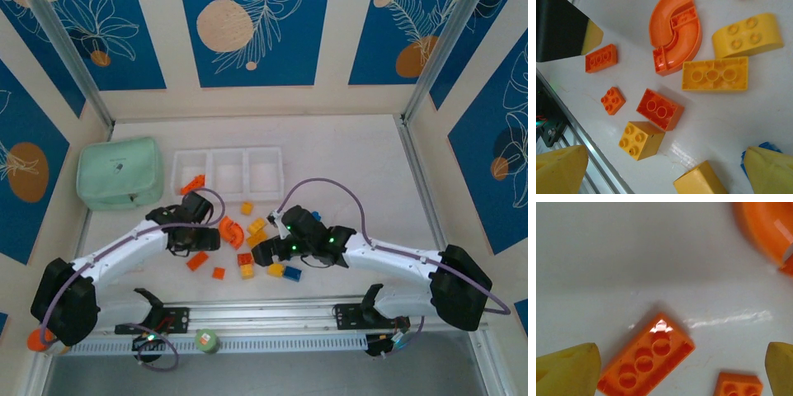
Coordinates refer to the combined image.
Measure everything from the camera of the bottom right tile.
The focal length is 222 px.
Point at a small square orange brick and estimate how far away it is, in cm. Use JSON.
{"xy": [737, 393], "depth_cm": 15.4}
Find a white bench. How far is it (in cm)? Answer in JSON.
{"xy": [611, 221], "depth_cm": 13.2}
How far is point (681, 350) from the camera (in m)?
0.142
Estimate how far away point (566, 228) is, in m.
0.131
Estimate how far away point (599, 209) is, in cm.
13.0
